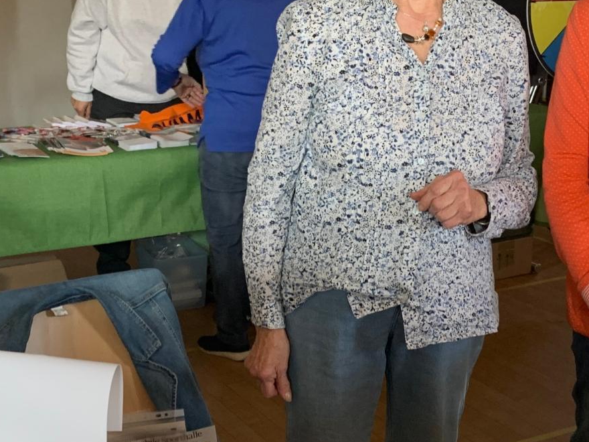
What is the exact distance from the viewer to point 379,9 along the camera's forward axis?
1.28 meters

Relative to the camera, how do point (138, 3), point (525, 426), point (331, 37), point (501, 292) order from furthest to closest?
point (501, 292) → point (138, 3) → point (525, 426) → point (331, 37)

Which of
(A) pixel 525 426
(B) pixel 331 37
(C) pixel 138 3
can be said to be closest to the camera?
(B) pixel 331 37

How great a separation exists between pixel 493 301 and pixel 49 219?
1.69 m

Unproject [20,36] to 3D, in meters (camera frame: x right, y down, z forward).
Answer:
(-1.43, -0.97, 4.96)

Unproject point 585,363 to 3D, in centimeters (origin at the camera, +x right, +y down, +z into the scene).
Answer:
(46, 22, 145)

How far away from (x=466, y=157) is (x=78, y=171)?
5.52 ft

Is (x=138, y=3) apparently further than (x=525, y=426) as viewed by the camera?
Yes

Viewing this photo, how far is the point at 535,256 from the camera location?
14.2 ft

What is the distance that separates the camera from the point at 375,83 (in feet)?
4.16

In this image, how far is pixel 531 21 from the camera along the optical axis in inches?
149

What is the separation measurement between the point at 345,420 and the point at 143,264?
89.4 inches

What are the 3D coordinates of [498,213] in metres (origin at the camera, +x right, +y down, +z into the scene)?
(0.29, -0.01, 1.33)

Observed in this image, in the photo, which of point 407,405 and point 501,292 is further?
point 501,292

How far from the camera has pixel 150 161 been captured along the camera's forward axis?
2.89m

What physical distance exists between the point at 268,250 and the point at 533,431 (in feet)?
5.51

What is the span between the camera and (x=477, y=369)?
10.4 ft

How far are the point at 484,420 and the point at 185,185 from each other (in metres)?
1.17

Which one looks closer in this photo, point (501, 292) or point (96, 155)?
point (96, 155)

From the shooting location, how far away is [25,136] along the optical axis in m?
3.03

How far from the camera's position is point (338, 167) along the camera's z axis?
1.30 m

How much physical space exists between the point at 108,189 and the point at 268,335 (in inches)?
60.7

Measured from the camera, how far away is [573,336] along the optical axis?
1.51m
